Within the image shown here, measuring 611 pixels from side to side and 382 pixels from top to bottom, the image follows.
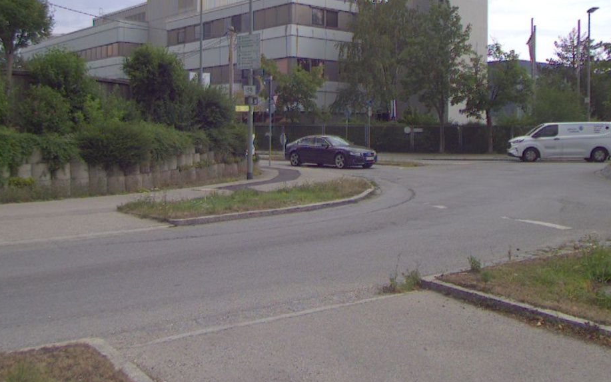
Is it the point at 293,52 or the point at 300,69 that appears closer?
the point at 300,69

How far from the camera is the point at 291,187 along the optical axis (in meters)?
14.7

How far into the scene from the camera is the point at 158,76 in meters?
20.4

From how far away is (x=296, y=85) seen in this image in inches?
1758

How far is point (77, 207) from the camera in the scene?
12.1m

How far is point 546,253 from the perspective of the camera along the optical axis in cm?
722

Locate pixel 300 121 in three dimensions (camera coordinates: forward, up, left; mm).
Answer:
(44994, 4637, 427)

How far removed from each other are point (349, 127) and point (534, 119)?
11323 mm

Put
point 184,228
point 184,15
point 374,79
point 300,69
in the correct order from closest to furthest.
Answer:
point 184,228, point 300,69, point 374,79, point 184,15

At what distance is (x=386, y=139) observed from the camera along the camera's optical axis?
43022 millimetres

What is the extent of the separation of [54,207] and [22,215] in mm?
1260

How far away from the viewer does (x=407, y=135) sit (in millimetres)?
42614

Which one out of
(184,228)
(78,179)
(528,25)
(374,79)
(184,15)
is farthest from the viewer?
(184,15)

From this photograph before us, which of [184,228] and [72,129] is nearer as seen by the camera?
[184,228]

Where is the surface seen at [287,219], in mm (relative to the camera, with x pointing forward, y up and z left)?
(10715, -431, 311)

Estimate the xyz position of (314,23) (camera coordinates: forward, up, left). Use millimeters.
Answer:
(55651, 13832, -794)

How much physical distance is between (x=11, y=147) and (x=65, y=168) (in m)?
1.42

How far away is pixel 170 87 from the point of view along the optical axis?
21997 millimetres

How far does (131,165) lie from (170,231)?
8318 millimetres

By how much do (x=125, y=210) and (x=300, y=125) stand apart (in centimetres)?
3411

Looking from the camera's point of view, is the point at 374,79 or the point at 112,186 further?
the point at 374,79

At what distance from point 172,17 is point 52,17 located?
5270 cm

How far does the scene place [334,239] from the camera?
28.6 feet
